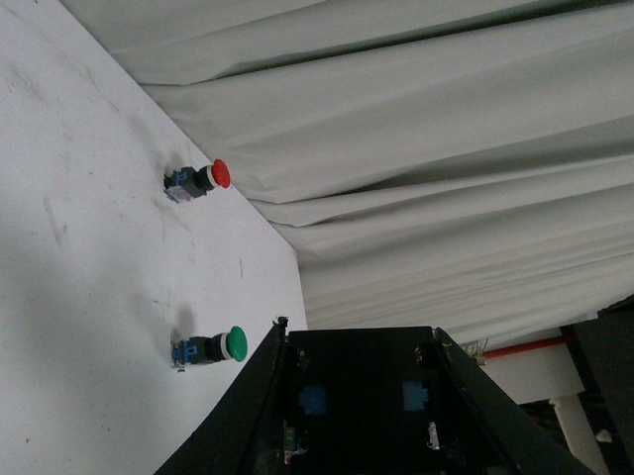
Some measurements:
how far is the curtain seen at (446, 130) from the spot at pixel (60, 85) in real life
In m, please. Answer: 0.508 meters or so.
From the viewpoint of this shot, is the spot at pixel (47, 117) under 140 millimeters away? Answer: no
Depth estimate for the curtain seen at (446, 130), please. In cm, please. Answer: Somewhere near 61.6 centimeters.
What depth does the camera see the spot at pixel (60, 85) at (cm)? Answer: It's 35.9 centimeters away.
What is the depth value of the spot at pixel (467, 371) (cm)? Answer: Maybe 8.0 centimeters.
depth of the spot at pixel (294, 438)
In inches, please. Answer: That's 3.1 inches.
